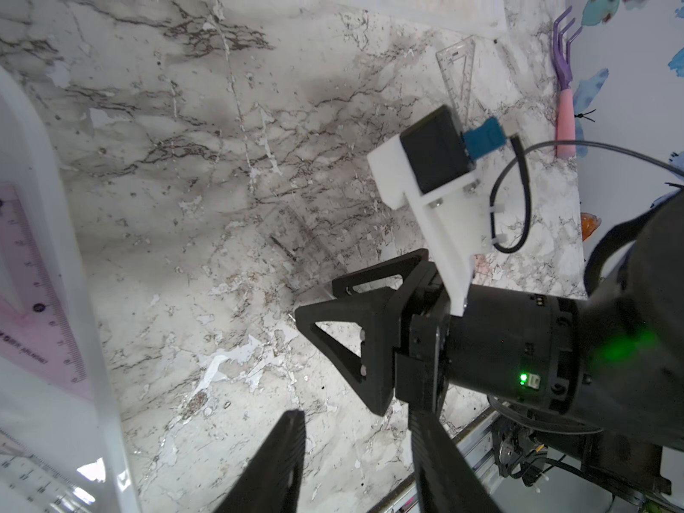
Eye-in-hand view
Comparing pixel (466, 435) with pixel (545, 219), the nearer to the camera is pixel (466, 435).
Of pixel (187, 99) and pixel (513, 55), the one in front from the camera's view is pixel (187, 99).
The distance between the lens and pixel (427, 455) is 0.074 m.
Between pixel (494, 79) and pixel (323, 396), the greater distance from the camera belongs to pixel (494, 79).
